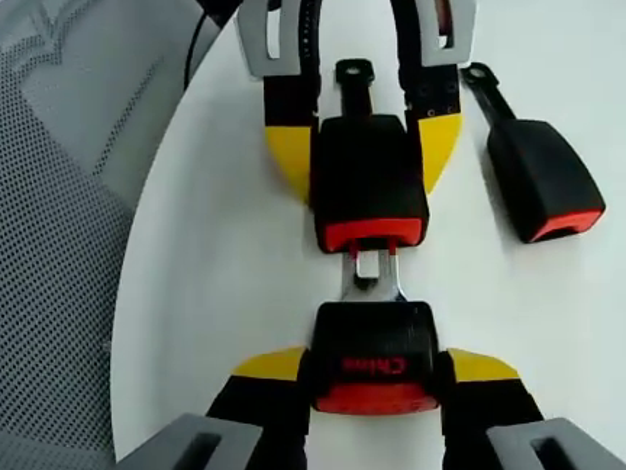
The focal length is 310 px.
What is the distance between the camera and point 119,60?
20.5cm

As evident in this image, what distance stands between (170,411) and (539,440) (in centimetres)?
16.1

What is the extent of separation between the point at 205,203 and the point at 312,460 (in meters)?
0.152

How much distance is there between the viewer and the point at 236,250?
16.5 centimetres

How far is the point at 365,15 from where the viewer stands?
256 mm

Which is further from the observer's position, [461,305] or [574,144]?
[574,144]

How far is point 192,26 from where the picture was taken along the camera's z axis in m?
0.261

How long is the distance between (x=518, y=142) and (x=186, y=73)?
301mm

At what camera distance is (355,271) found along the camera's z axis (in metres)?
0.144

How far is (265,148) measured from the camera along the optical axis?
0.192 meters

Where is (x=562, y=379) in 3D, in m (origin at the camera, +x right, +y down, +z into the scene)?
(0.121, 0.079, 0.105)

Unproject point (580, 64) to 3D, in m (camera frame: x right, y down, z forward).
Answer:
(0.277, -0.177, 0.194)

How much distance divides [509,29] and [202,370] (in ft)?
1.316

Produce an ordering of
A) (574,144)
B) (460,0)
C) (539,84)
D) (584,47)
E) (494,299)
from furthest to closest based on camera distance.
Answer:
(584,47), (539,84), (574,144), (494,299), (460,0)

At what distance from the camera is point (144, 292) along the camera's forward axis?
0.163 m

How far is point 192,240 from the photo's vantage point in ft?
0.564

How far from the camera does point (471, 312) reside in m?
0.131

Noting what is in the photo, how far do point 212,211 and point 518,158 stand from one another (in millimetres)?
176

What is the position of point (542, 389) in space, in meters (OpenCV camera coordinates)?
(0.107, 0.082, 0.107)

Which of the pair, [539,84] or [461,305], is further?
[539,84]

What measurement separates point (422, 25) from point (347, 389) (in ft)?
0.476

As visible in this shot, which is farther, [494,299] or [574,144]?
[574,144]

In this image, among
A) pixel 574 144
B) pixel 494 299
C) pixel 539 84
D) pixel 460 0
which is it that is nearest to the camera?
pixel 460 0
